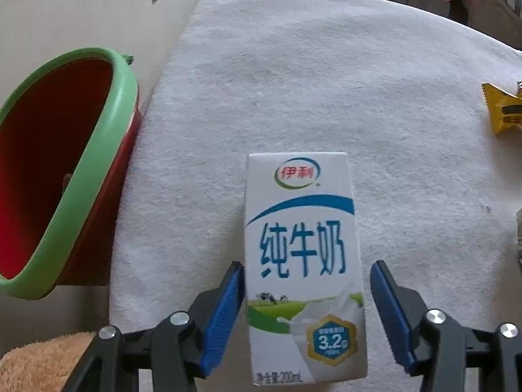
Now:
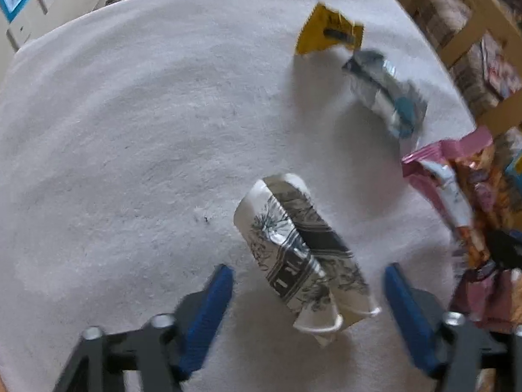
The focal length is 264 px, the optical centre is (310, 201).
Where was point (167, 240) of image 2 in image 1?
[465, 217]
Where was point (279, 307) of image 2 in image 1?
[518, 281]
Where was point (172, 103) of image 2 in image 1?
[453, 111]
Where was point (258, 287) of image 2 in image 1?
[511, 264]
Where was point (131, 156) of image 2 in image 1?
[431, 140]
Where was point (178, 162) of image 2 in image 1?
[467, 159]
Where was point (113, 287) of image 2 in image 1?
[418, 248]
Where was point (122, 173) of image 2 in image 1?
[426, 151]
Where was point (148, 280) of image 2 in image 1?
[449, 246]
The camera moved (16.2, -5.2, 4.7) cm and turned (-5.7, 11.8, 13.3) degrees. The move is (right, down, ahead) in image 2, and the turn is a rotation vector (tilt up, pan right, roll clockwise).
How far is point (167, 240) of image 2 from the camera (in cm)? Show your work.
In image 1: (465, 217)
Lens distortion: too large to triangulate
Depth by eye ≈ 14.2 cm
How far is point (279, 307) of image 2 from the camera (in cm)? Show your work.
In image 1: (518, 281)
Lens distortion: too large to triangulate
Depth by eye ≈ 14.9 cm
